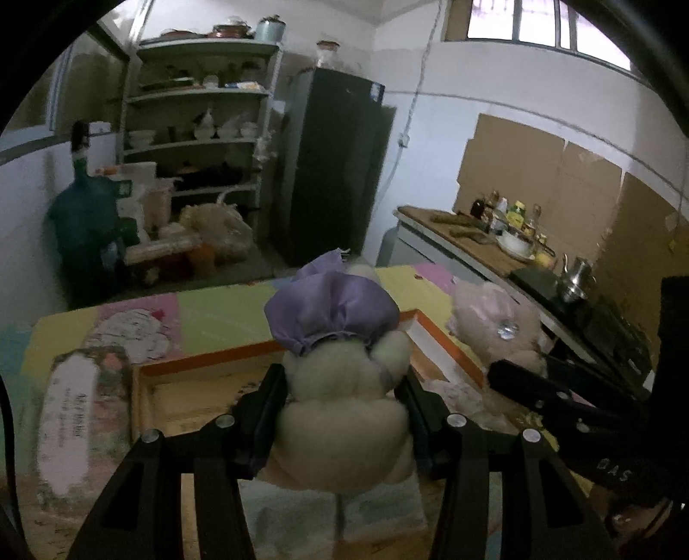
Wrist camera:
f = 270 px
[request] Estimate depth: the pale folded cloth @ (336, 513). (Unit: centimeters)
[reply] about 12.2 centimeters
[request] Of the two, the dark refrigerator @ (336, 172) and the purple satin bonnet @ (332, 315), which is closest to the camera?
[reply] the purple satin bonnet
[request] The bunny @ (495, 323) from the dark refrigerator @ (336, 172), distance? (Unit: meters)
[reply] about 1.825 meters
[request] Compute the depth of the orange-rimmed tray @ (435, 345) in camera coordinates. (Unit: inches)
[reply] about 11.2 inches
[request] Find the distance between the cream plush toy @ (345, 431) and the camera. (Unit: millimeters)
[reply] about 80 millimeters
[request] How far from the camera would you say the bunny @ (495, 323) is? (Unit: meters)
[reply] about 0.151 meters
